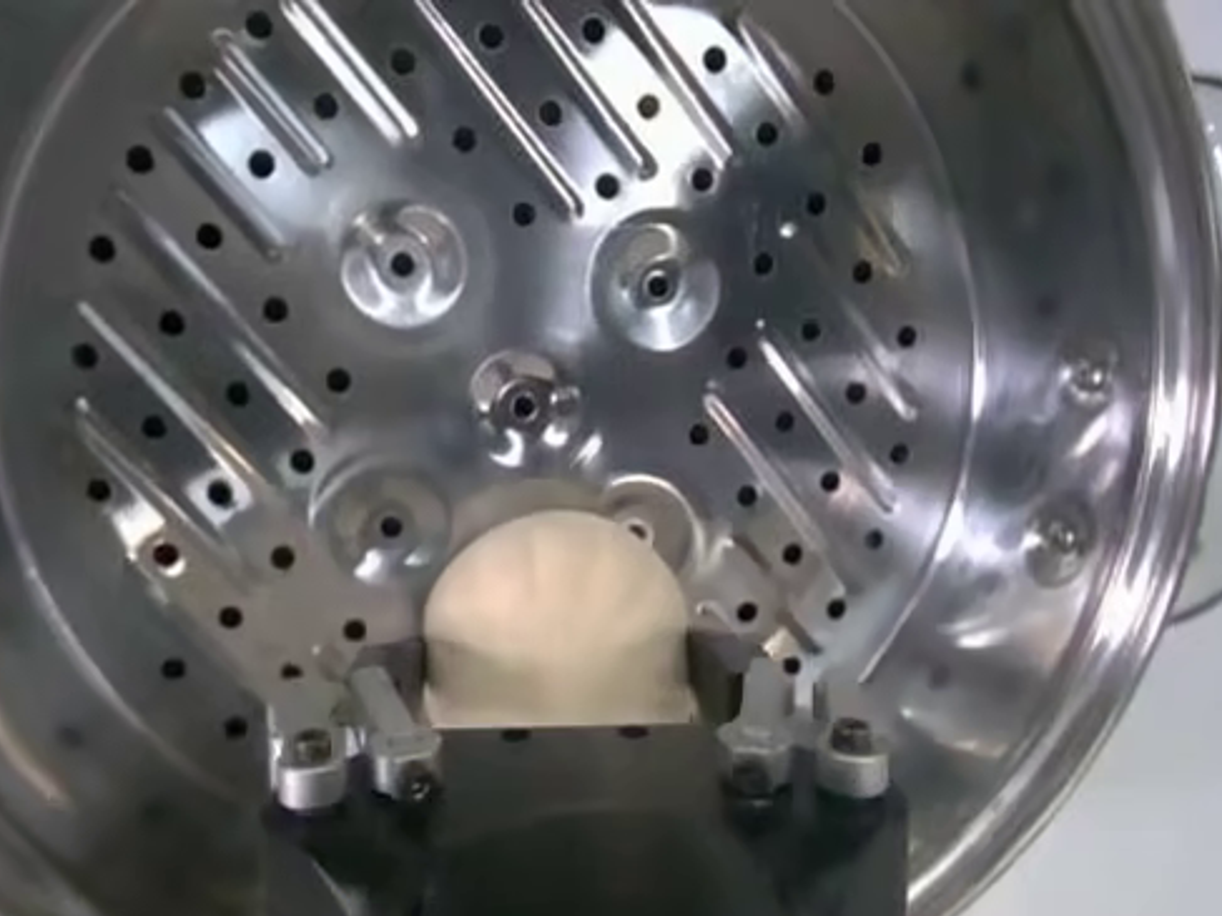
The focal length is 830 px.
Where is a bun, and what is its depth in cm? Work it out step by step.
Pixel: (558, 613)
Opposite edges: (425, 618), (688, 618)
Span in pixels = 688 - 425 = 263 px
Physical span ≈ 7.4 cm
Depth = focal length * physical span / span in pixels = 830 * 7.4 / 263 = 23.4 cm
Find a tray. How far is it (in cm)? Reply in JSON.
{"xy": [483, 304], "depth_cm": 22.9}
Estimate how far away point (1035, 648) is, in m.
0.21
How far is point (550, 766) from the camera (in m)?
0.16
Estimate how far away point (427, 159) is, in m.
0.22
